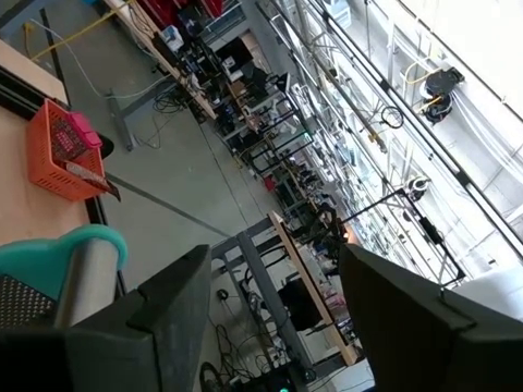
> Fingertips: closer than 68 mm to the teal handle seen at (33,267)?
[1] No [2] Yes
[1] No
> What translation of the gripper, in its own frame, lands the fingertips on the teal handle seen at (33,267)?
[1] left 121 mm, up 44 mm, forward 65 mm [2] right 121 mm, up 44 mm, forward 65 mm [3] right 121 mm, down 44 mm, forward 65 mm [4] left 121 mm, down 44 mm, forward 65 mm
[4] left 121 mm, down 44 mm, forward 65 mm
